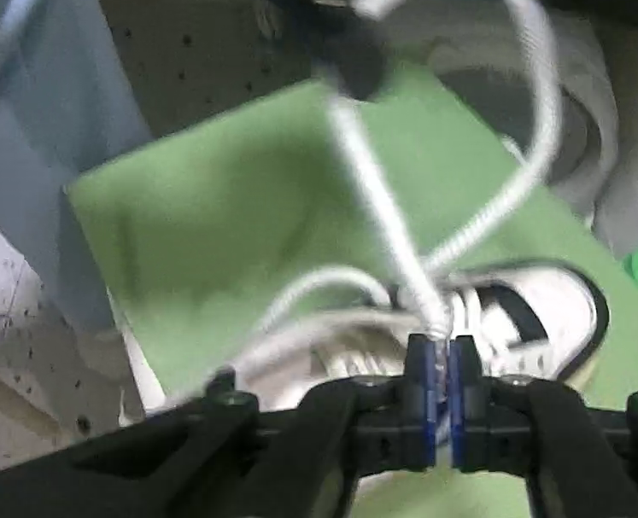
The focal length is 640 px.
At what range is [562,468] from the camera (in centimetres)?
7.0

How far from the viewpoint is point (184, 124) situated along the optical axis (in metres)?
0.895

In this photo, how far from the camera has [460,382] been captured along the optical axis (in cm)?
10.9

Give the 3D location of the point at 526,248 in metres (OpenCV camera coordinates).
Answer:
(0.146, -0.006, 0.431)

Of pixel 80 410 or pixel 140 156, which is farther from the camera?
pixel 80 410

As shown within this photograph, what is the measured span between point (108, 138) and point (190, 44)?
1.926ft

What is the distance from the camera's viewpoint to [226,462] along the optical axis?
84mm

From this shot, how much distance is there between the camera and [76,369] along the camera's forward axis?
78.8cm

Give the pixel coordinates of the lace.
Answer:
(375, 178)

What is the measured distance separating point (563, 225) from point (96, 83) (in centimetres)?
35.2

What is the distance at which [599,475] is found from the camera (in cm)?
6.6

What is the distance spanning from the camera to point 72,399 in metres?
0.770

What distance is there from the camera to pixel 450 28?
53.4 cm

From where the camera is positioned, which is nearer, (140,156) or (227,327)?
(227,327)

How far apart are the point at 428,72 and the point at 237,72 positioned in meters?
0.503

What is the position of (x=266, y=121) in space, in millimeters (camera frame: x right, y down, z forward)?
(-42, -103, 474)

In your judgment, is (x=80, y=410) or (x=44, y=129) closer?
(x=44, y=129)

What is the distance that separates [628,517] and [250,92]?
0.930 metres
